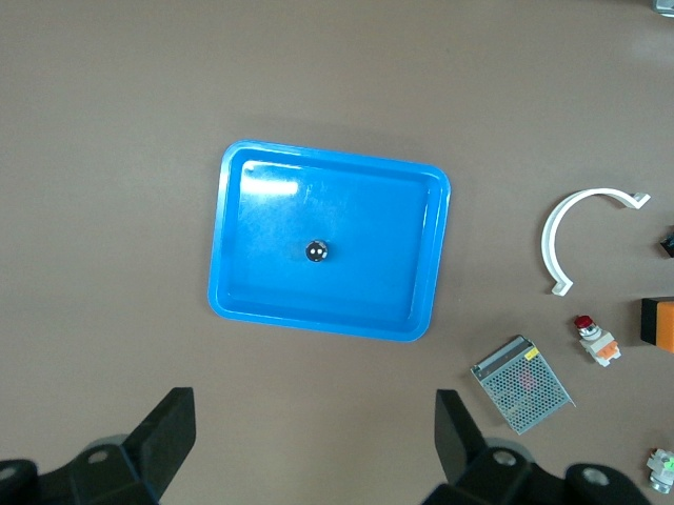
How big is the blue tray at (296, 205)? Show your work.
Actual span ≈ 33.2 cm
Opposite edges: (215, 226), (439, 256)
Span in pixels = sqrt((439 - 215)^2 + (256 - 226)^2) = 226 px
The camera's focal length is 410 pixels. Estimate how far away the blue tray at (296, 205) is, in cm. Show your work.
Depth = focal length * actual span / span in pixels = 410 * 33.2 / 226 = 60.2 cm
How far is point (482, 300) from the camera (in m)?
0.64
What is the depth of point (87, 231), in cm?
61.9
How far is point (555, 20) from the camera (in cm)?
60.4
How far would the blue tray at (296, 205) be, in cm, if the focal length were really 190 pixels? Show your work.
Depth = focal length * actual span / span in pixels = 190 * 33.2 / 226 = 27.9 cm
